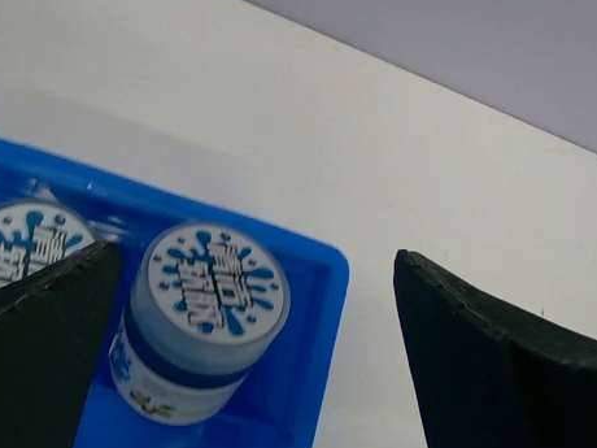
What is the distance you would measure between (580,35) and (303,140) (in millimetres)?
185

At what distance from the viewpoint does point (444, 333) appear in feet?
0.353

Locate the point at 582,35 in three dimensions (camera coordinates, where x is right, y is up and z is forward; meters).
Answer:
(0.176, 0.117, 0.318)

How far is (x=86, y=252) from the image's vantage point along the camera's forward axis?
0.133 meters

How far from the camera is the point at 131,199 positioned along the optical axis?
227 millimetres

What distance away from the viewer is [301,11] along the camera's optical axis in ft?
1.159

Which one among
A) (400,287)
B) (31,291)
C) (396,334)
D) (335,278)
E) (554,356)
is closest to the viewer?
(554,356)

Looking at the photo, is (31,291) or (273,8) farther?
(273,8)

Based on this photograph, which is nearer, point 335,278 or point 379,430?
point 335,278

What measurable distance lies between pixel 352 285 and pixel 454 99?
17.0 centimetres

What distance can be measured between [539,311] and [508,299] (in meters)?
0.029

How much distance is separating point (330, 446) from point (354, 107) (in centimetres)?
22.6

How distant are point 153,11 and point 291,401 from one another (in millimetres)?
255

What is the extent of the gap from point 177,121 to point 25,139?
9.0 centimetres

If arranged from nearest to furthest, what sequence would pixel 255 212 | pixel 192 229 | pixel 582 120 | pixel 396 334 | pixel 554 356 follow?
pixel 554 356 → pixel 192 229 → pixel 255 212 → pixel 396 334 → pixel 582 120

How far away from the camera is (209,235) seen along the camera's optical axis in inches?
8.65

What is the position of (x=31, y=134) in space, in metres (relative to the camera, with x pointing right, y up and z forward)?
(-0.157, 0.053, 0.289)

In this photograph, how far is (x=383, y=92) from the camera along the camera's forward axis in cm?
37.5

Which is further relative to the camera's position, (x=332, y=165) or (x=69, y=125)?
(x=332, y=165)

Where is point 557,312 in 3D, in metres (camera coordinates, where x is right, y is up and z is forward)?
(0.196, -0.067, 0.397)

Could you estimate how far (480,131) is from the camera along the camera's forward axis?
39.9cm

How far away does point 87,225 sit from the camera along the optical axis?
0.739 ft

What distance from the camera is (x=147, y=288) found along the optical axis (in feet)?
0.633
